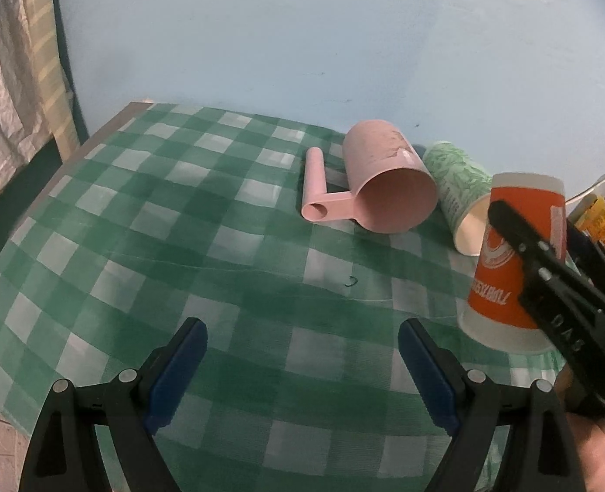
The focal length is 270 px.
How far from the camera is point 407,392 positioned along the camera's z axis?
0.490ft

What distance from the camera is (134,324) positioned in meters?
0.136

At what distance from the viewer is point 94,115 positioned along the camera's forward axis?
30.6 cm

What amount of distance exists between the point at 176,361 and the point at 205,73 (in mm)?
338

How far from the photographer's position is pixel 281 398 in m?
0.133

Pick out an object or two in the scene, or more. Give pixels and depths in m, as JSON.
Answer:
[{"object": "green-and-white checked tablecloth", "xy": [164, 231], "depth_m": 0.180}, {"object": "green leaf-patterned paper cup", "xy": [456, 175], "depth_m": 0.235}, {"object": "matte pink plastic scoop cup", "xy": [386, 188], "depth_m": 0.246}]

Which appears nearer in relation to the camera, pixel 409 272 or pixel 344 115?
pixel 409 272

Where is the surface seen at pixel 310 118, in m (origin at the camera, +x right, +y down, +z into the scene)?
(0.011, -0.168, 0.326)

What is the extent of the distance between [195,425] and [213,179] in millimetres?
193

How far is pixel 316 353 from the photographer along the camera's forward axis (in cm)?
15.5

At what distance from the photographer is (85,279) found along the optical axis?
0.140 meters

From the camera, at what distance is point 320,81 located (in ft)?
0.938

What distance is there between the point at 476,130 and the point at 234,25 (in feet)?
1.159

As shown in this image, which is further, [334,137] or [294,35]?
[334,137]

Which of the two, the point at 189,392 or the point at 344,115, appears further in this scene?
the point at 344,115

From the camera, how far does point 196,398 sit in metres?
0.122

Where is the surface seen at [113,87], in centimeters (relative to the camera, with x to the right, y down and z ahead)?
(-28.2, -23.8, 27.3)

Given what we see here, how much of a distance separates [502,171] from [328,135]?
1.011ft
